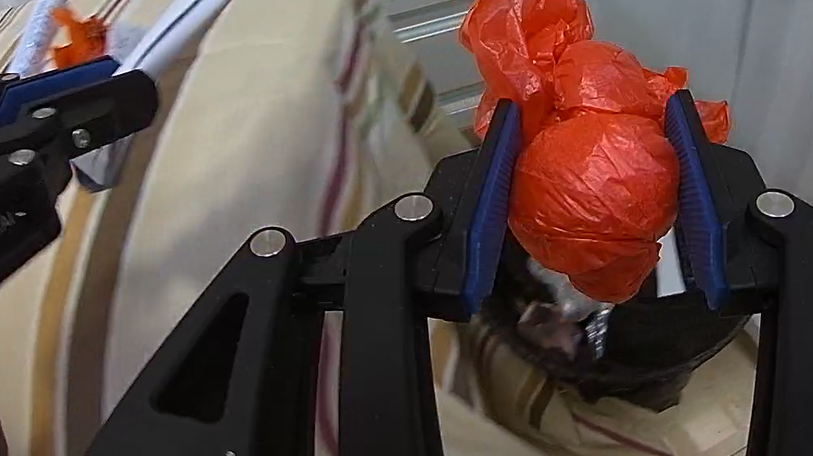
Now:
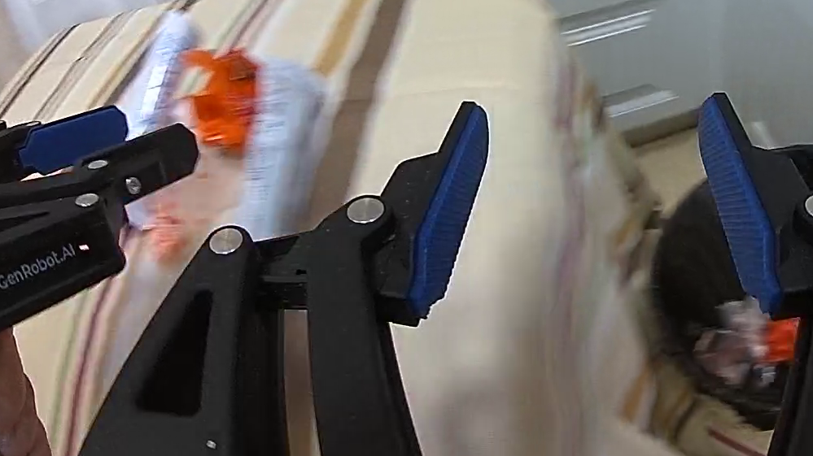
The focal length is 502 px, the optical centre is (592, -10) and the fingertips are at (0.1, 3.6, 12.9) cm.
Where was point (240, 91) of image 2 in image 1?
[91, 46]
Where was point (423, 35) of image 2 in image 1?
[241, 5]
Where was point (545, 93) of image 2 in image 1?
[331, 52]
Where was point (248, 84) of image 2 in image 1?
[99, 42]
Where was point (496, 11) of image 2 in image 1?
out of view
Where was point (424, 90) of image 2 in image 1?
[232, 47]
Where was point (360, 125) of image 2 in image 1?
[182, 77]
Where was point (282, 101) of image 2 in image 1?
[120, 55]
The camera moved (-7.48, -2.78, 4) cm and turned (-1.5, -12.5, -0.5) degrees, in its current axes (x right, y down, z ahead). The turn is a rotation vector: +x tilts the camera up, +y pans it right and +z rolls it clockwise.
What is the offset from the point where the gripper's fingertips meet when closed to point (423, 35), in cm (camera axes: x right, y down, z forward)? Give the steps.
In image 1: (241, 5)
Lens distortion: large, but it mostly cancels out here
Without the rotation = (241, 5) rotated by (1.5, 12.5, 0.5) degrees = (385, -11)
Shift in y = -11 - 35 = -46 px
Pixels from centre = -11 - (-10) = -1 px
Depth = (focal length · move down - pixels from centre · move ahead) / shift = (502 · (-2.78) - (-1) · 4) / (-46) = (-1395.56 - (-4)) / (-46) = -1391.56 / (-46) = 30.3 cm
Right of the camera ≈ -10.7 cm
Down from the camera ≈ 2.8 cm
From the fingertips = (right, down, depth) - fingertips = (-10.7, 2.8, 30.3) - (0.1, 3.6, 12.9) = (-10.8, -0.8, 17.4) cm
Between the fingers? no
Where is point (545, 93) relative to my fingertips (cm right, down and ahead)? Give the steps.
In image 1: (331, 52)
Lens distortion: too large to triangulate
Depth ≈ 27.0 cm
Right of the camera = (x - centre x) · depth / focal length = (545 - 592) · 27.0 / 502 = -2.5 cm
Down from the camera = (y - centre y) · depth / focal length = (93 - (-10)) · 27.0 / 502 = 5.5 cm
From the fingertips = (right, down, depth) - fingertips = (-2.5, 5.5, 27.0) - (0.1, 3.6, 12.9) = (-2.6, 1.9, 14.1) cm
Between the fingers? no
